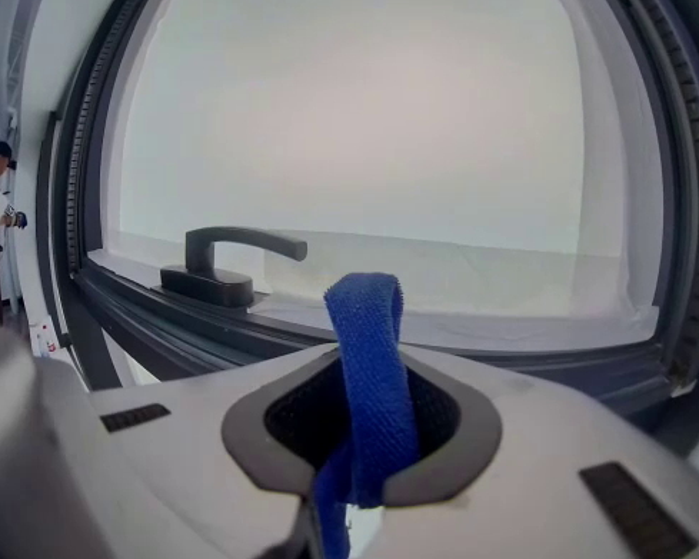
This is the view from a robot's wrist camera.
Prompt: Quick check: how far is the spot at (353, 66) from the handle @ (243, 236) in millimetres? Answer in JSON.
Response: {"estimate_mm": 167}

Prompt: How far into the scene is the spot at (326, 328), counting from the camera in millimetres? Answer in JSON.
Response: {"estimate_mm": 149}

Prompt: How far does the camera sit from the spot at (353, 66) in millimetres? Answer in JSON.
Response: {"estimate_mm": 126}

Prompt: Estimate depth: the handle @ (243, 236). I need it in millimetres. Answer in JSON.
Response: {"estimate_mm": 154}

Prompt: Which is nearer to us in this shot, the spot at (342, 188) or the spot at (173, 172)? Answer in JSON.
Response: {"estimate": "spot at (342, 188)"}

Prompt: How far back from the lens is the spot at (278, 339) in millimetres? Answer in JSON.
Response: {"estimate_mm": 137}

